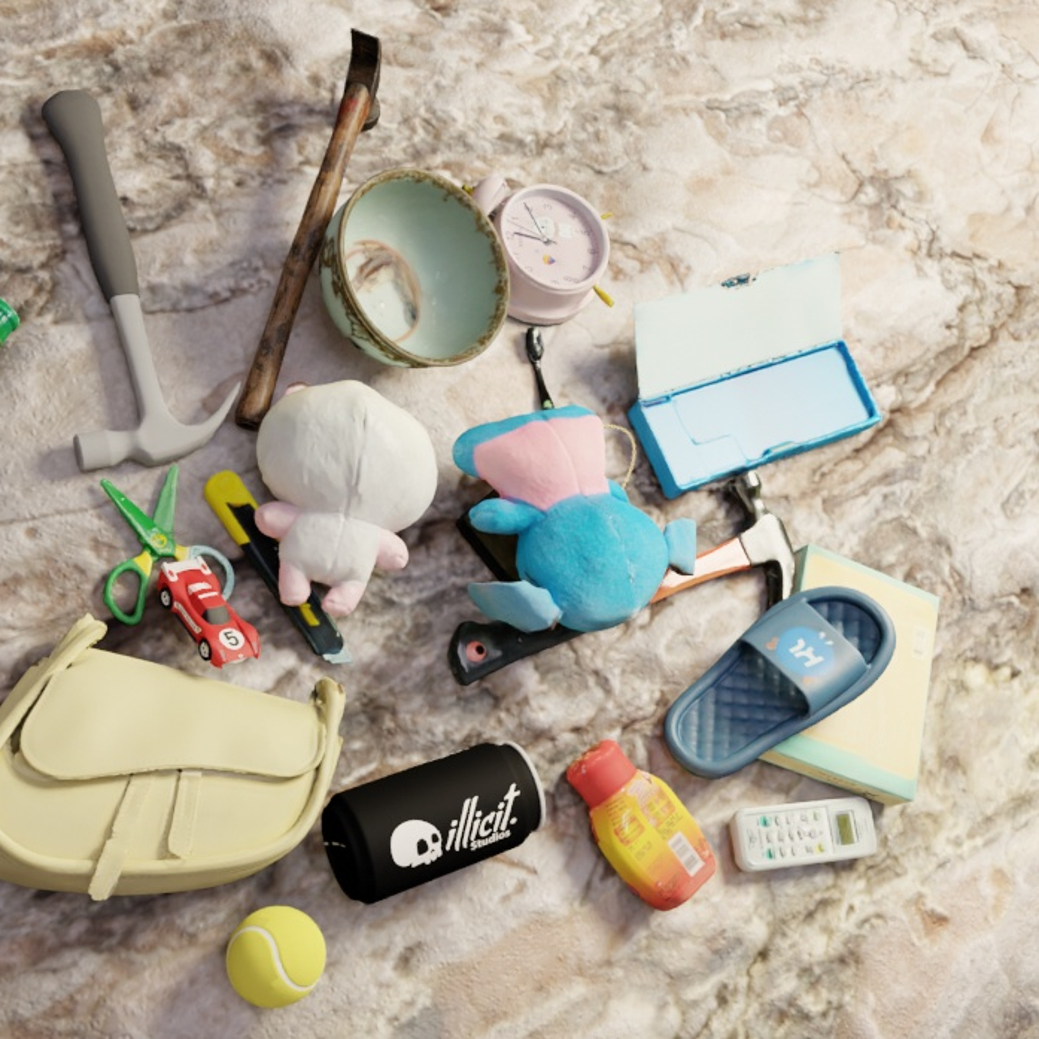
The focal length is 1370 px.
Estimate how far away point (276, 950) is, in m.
0.885
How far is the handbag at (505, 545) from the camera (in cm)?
113.5
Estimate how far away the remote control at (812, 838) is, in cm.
113.4
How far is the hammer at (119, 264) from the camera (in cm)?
104.1
